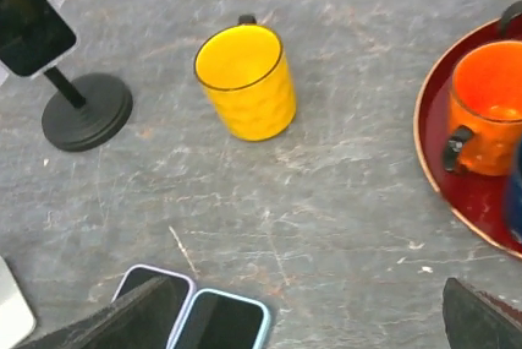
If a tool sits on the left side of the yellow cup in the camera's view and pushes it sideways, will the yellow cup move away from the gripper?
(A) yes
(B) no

(B) no

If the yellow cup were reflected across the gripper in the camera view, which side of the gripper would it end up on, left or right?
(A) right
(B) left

(A) right

